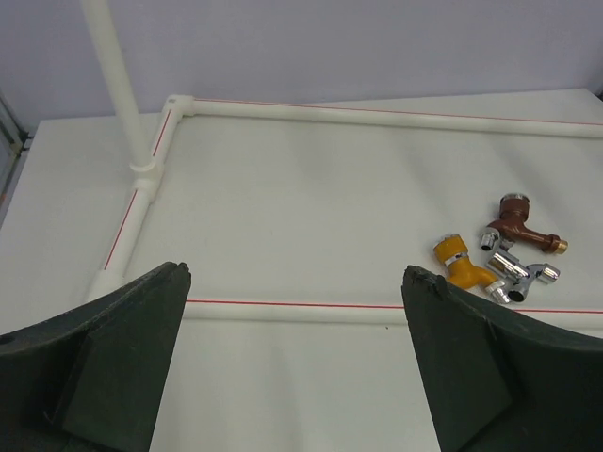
The surface at (112, 63) has a depth from the camera of 382 millimetres.
The surface at (476, 359) has a depth from the camera of 88 millimetres.
The surface at (117, 421) has a depth from the camera of 93 millimetres.
The surface at (546, 120) has a depth from the camera of 722 millimetres.
The surface at (578, 306) has a depth from the camera of 459 millimetres.
The surface at (548, 215) has a depth from the camera of 555 millimetres.
The estimated distance from the surface at (117, 421) to the surface at (548, 215) is 629 millimetres.
